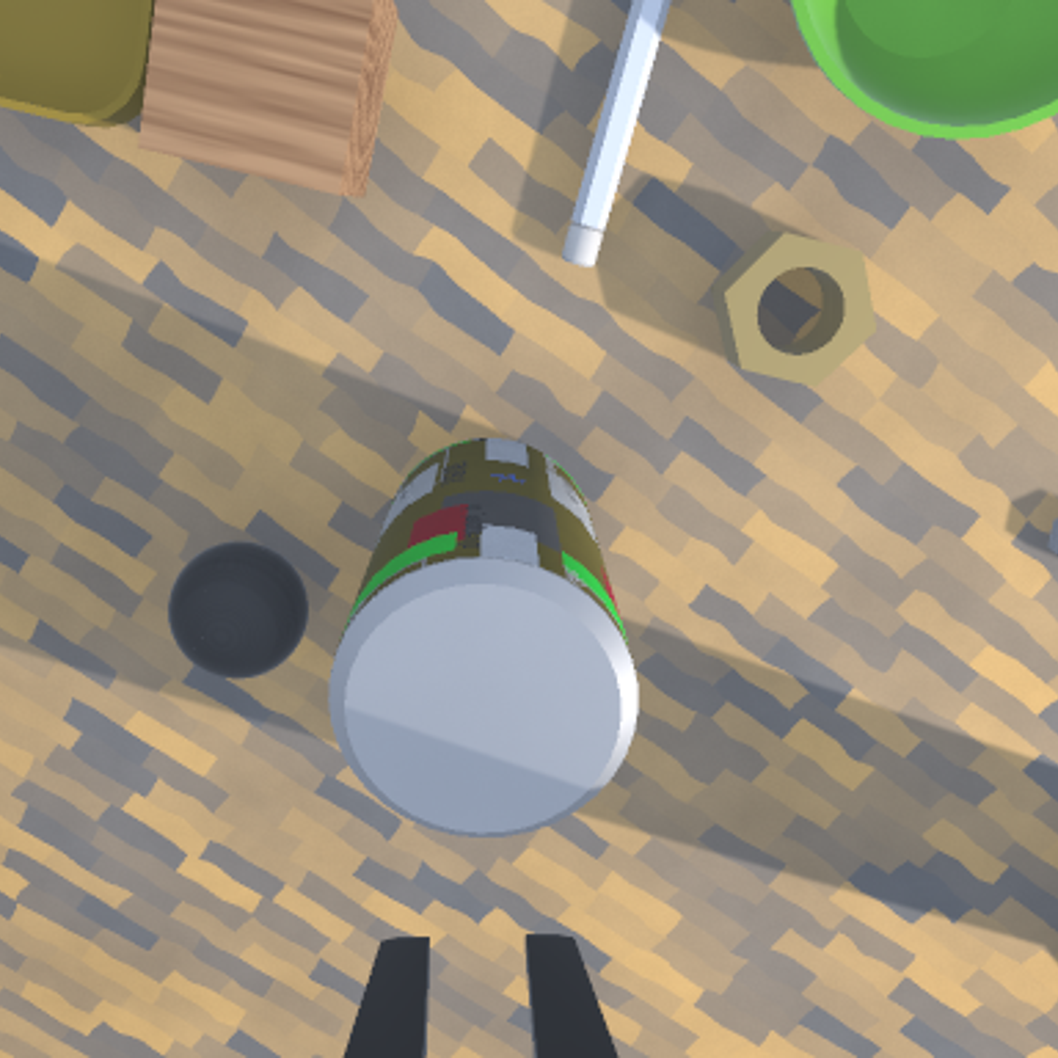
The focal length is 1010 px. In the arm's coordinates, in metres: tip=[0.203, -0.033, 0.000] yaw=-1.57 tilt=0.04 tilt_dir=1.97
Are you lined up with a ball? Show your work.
Ball: pixel (238, 610)
Spot straight below the gripper: (484, 729)
Offset right in the image ≈ -0.073 m
Offset up in the image ≈ -0.006 m (measured in the arm's xy plane; from this camera angle, the point appears above the landing spot)
Image right, in the arm's axes = (cos(yaw), sin(yaw)) = (cos(-1.57), sin(-1.57)) = (0.001, -1.000)
Image up, in the arm's axes = (-sin(yaw), cos(yaw)) = (1.000, 0.001)
Move = offset right · image right + offset up · image up = -0.073 · (0.001, -1.000) + (-0.006) · (1.000, 0.001) = (-0.006, 0.073) m
New position = tip + move = (0.203, -0.033) + (-0.006, 0.073) = (0.197, 0.040) m
Distance to move = √((-0.006)² + 0.073²) = 0.073 m
Lined up (within 0.02 m)? 0.073 ≥ 0.02, so no
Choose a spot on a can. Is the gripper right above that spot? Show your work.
Can: pixel (486, 648)
Spot straight below the gripper: (484, 729)
Offset right in the image ≈ 0.000 m
Offset up in the image ≈ 0.019 m
Image right, in the arm's axes = (cos(yaw), sin(yaw)) = (cos(-1.57), sin(-1.57)) = (0.001, -1.000)
Image up, in the arm's axes = (-sin(yaw), cos(yaw)) = (1.000, 0.001)
Move = offset right · image right + offset up · image up = 0.000 · (0.001, -1.000) + 0.019 · (1.000, 0.001) = (0.019, 0.000) m
New position = tip + move = (0.203, -0.033) + (0.019, 0.000) = (0.222, -0.033) m
Distance to move = √(0.019² + 0.000²) = 0.019 m
Lined up (within 0.02 m)? 0.019 < 0.02, so yes
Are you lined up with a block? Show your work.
Block: pixel (271, 86)
Spot straight below the gripper: (484, 729)
Offset right in the image ≈ -0.051 m
Offset up in the image ≈ 0.133 m
Image right, in the arm's axes = (cos(yaw), sin(yaw)) = (cos(-1.57), sin(-1.57)) = (0.001, -1.000)
Image up, in the arm's axes = (-sin(yaw), cos(yaw)) = (1.000, 0.001)
Move = offset right · image right + offset up · image up = -0.051 · (0.001, -1.000) + 0.133 · (1.000, 0.001) = (0.133, 0.051) m
New position = tip + move = (0.203, -0.033) + (0.133, 0.051) = (0.336, 0.018) m
Distance to move = √(0.133² + 0.051²) = 0.142 m
Lined up (within 0.02 m)? 0.142 ≥ 0.02, so no
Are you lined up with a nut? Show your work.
Nut: pixel (833, 320)
Spot straight below the gripper: (484, 729)
Offset right in the image ≈ 0.099 m
Offset up in the image ≈ 0.072 m
Image right, in the arm's axes = (cos(yaw), sin(yaw)) = (cos(-1.57), sin(-1.57)) = (0.001, -1.000)
Image up, in the arm's axes = (-sin(yaw), cos(yaw)) = (1.000, 0.001)
Move = offset right · image right + offset up · image up = 0.099 · (0.001, -1.000) + 0.072 · (1.000, 0.001) = (0.072, -0.099) m
New position = tip + move = (0.203, -0.033) + (0.072, -0.099) = (0.275, -0.132) m
Distance to move = √(0.072² + (-0.099)²) = 0.122 m
Lined up (within 0.02 m)? 0.122 ≥ 0.02, so no
